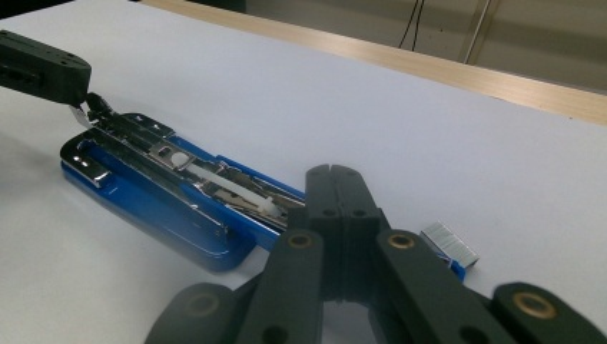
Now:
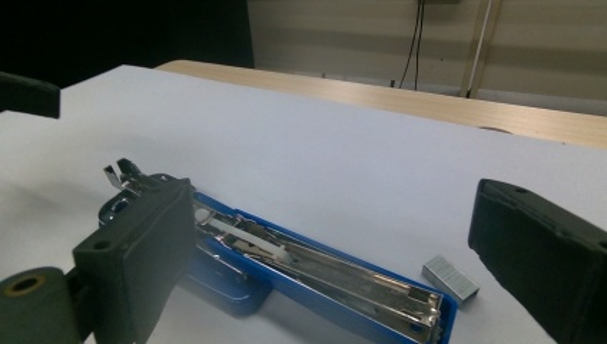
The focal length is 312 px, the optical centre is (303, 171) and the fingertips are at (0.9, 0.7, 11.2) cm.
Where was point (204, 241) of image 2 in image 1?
[180, 188]
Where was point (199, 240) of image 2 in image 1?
[175, 187]
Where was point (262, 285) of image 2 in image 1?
[244, 241]
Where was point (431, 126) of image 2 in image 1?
[434, 88]
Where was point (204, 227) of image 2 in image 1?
[181, 172]
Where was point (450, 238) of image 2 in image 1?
[449, 206]
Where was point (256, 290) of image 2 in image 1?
[237, 245]
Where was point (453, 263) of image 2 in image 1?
[453, 232]
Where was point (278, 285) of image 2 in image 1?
[262, 241]
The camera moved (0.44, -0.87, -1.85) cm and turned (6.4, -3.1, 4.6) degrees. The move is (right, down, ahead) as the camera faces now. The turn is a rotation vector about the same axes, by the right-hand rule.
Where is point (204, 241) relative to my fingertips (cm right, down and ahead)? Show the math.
Match in image 1: (180, 188)
Lens distortion: small
Corrected for the turn = (180, 188) rotated by (-6.4, 3.1, -4.6) degrees = (201, 232)
Parallax in y = 232 - 241 = -9 px, too small to triangulate
Depth by eye ≈ 16.1 cm
Right of the camera = (x - centre x) * depth / focal length = (204 - 303) * 16.1 / 312 = -5.1 cm
Down from the camera = (y - centre y) * depth / focal length = (241 - 171) * 16.1 / 312 = 3.6 cm
Offset = (right, down, depth) - fingertips = (-5.1, 3.6, 16.1) - (0.9, 0.7, 11.2) = (-6.0, 2.9, 4.9) cm
Between the fingers? no
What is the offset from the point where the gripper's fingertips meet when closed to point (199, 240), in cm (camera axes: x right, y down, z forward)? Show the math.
Match in image 1: (175, 187)
Lens distortion: small
Corrected for the turn = (175, 187) rotated by (-6.4, 3.1, -4.6) degrees = (196, 231)
Parallax in y = 231 - 240 = -9 px, too small to triangulate
Depth by eye ≈ 16.3 cm
Right of the camera = (x - centre x) * depth / focal length = (199 - 303) * 16.3 / 312 = -5.4 cm
Down from the camera = (y - centre y) * depth / focal length = (240 - 171) * 16.3 / 312 = 3.6 cm
Offset = (right, down, depth) - fingertips = (-5.4, 3.6, 16.3) - (0.9, 0.7, 11.2) = (-6.3, 2.9, 5.1) cm
Between the fingers? no
